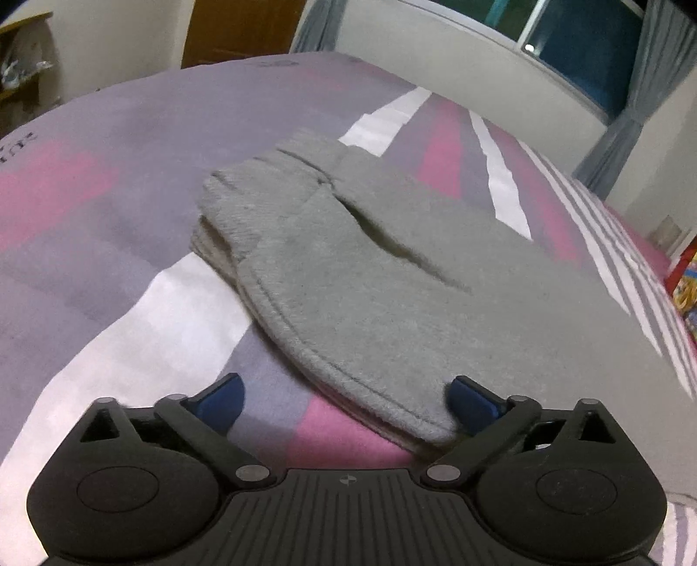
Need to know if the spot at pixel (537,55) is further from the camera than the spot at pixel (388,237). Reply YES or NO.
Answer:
YES.
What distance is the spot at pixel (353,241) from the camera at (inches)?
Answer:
Roughly 7.3 inches.
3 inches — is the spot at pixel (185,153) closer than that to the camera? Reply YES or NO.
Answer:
NO.
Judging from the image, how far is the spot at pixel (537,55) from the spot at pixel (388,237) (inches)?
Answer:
Roughly 78.8 inches.
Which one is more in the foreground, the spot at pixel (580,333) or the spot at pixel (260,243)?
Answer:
The spot at pixel (260,243).
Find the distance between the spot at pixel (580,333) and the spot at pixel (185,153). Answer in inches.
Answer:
Roughly 14.2 inches.
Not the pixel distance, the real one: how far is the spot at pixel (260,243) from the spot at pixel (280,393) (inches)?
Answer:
Roughly 2.7 inches.
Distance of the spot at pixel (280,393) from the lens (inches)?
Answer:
Roughly 5.6 inches.
